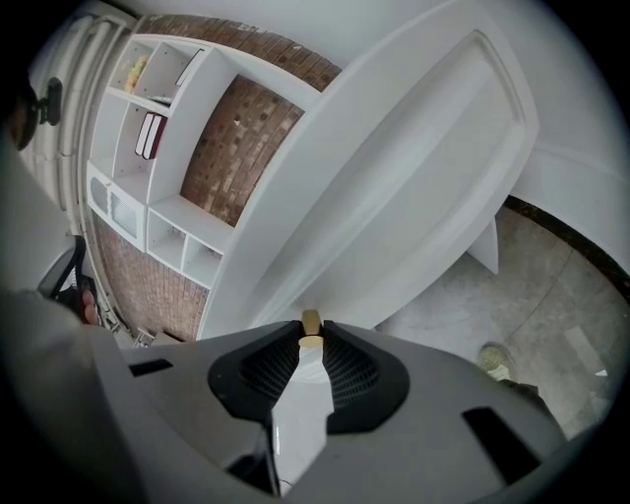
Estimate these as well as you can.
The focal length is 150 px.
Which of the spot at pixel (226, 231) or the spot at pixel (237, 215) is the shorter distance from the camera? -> the spot at pixel (226, 231)
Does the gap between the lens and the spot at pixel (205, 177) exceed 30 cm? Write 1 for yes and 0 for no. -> 1
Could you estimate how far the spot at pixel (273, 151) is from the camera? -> 66.7 cm
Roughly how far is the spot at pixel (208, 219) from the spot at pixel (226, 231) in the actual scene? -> 12.6 cm
